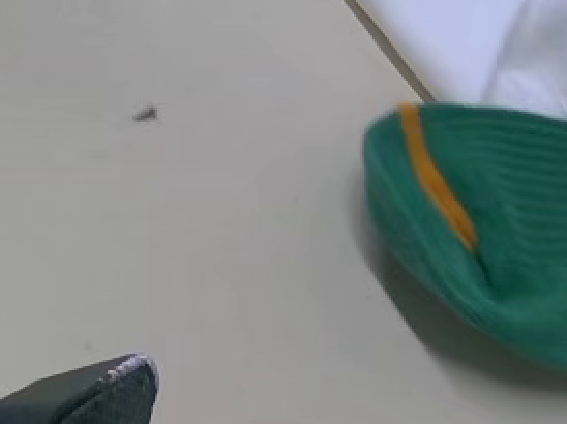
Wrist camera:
Of pixel column 520, row 350 and pixel column 361, row 56, the lower depth value goes to pixel column 520, row 350.
Of pixel column 249, row 34 and pixel column 427, row 257, the lower depth value goes to pixel column 427, row 257.
Of pixel column 416, row 379 and pixel column 102, row 98, the lower depth value goes to pixel column 416, row 379.
Along the camera's viewing axis, pixel column 224, row 209 is 17.8 cm out.
Going straight from pixel column 520, row 350 to pixel column 102, row 98 covers 10.7 cm.
